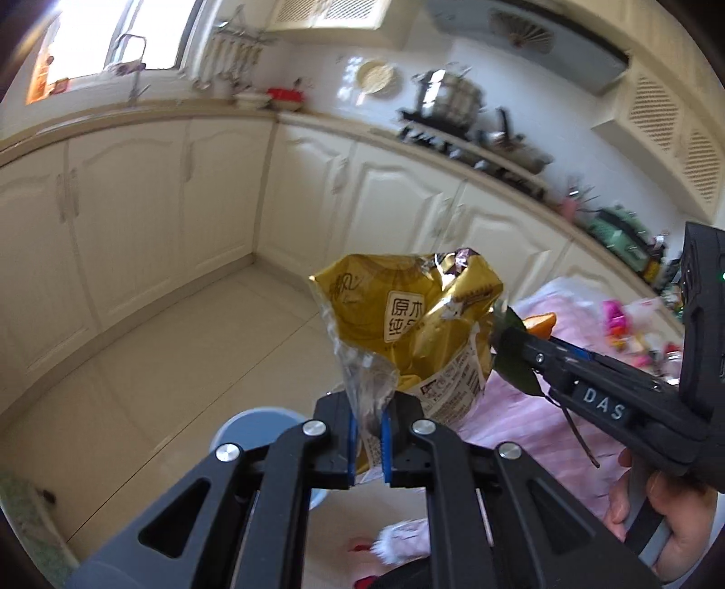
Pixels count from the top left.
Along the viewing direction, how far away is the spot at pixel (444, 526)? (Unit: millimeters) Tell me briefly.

In this image, the depth of the spot at pixel (444, 526) is roughly 43mm.

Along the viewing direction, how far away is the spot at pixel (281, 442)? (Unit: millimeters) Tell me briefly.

In this image, the depth of the spot at pixel (281, 442) is roughly 70mm.

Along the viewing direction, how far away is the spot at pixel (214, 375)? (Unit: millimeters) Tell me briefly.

In this image, the depth of the spot at pixel (214, 375) is roughly 824mm.

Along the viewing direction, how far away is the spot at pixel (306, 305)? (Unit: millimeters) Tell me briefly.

In this image, the depth of the spot at pixel (306, 305) is roughly 1273mm.

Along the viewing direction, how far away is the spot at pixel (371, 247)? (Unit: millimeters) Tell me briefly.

In this image, the depth of the spot at pixel (371, 247) is roughly 1053mm.

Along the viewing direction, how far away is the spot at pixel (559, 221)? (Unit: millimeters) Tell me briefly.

In this image, the depth of the spot at pixel (559, 221) is roughly 698mm.

